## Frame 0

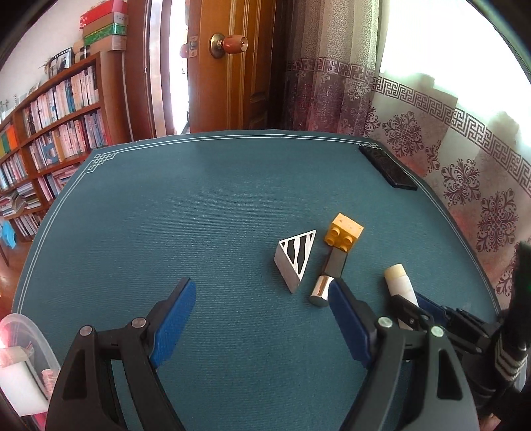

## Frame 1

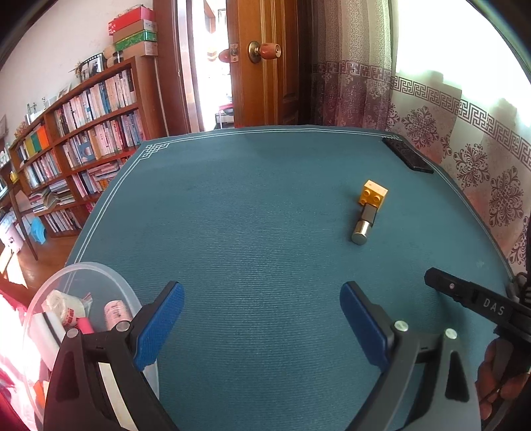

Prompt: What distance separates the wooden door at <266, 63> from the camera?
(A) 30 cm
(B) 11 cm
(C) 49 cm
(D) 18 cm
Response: C

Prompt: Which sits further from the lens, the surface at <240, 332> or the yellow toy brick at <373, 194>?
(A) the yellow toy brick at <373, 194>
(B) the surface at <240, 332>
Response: A

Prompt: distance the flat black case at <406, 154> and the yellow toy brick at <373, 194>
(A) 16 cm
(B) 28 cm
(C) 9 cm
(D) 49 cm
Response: B

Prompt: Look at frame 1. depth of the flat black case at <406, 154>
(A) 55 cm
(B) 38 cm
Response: B

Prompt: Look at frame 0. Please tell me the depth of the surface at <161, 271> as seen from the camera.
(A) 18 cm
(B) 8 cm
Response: A

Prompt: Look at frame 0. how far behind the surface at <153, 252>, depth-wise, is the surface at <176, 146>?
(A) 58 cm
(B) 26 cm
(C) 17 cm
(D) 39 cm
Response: C

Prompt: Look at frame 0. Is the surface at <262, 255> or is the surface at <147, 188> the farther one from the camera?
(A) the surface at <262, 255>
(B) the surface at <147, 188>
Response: B

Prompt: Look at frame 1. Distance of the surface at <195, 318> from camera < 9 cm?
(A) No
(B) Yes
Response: A

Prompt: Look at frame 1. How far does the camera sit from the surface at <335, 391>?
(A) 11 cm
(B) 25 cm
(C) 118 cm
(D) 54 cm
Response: A

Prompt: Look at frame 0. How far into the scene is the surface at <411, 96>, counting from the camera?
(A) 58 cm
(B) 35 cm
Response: B

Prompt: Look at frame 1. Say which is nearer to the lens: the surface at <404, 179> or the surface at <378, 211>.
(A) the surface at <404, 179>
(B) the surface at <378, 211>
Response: B

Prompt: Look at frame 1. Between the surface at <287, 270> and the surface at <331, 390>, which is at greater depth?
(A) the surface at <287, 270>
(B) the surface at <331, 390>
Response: A

